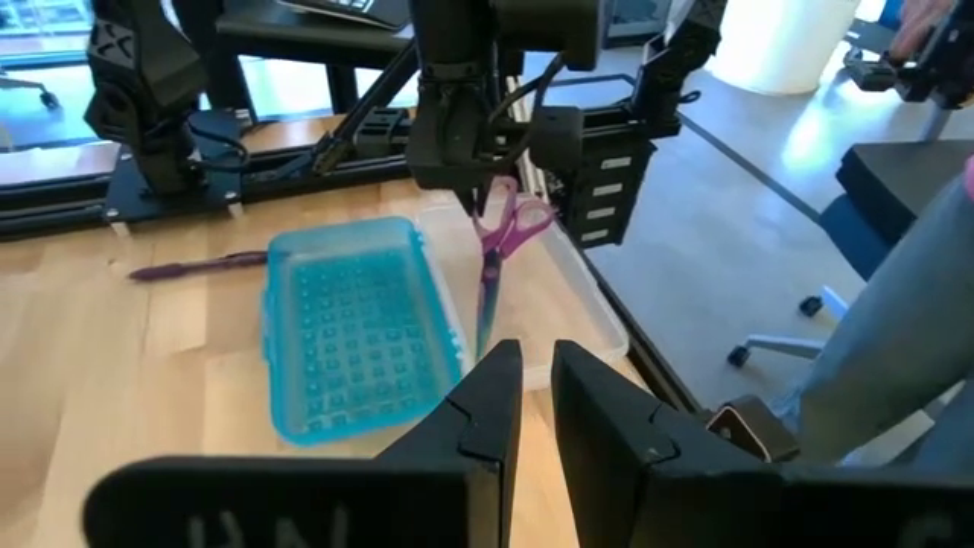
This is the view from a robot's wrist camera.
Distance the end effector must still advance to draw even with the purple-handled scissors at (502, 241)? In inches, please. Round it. 13 in
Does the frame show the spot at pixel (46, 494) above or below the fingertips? below
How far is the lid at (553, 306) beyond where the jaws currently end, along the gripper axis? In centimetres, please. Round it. 33 cm
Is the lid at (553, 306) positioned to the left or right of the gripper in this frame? right
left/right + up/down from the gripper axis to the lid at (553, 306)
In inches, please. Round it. 2 in right, then 5 in down
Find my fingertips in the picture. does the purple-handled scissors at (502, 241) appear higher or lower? higher
